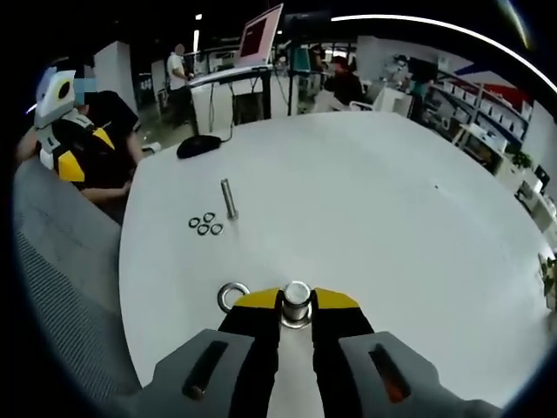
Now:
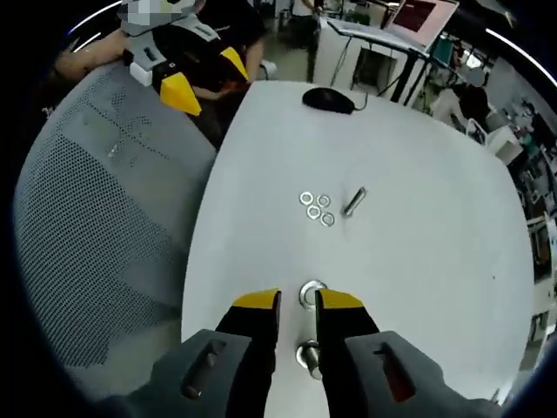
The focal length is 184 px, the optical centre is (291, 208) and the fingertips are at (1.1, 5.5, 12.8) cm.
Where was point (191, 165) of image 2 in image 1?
[105, 245]
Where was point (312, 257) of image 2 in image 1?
[214, 266]
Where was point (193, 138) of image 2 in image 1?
[102, 222]
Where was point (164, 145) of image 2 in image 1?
[83, 235]
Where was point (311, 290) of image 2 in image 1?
[230, 294]
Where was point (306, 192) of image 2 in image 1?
[193, 217]
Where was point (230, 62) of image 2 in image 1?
[101, 140]
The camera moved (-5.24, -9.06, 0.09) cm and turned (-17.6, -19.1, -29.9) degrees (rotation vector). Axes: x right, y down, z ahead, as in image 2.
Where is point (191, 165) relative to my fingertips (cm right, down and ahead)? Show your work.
In image 1: (105, 245)
Lens distortion: too large to triangulate
Depth by eye ≈ 24.6 cm
Right of the camera ≈ -15.2 cm
Down from the camera ≈ -6.6 cm
Offset = (right, down, depth) − fingertips = (-15.2, -6.6, 24.6) − (1.1, 5.5, 12.8) = (-16.3, -12.1, 11.8) cm
If I closed now, would that point be between the fingertips? no
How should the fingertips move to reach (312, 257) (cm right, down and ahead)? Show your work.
In image 1: (214, 266)
Lens distortion: small
Without the rotation = (214, 266) rotated by (17.6, 19.1, 29.9) degrees = (276, 181)
Shift in y = 181 − 257 = -76 px
Pixels from centre = 181 − 208 = -27 px
Depth = (focal length × move down − pixels from centre × move ahead) ÷ shift = (184 × (-9.06) − (-27) × 0.09) ÷ (-76) = (-1667.04 − (-2.43)) ÷ (-76) = -1664.61 ÷ (-76) = 21.9 cm
Right of the camera ≈ 2.6 cm
Down from the camera ≈ 6.0 cm
Offset = (right, down, depth) − fingertips = (2.6, 6.0, 21.9) − (1.1, 5.5, 12.8) = (1.5, 0.5, 9.1) cm
If I closed now, would that point be between the fingertips? no
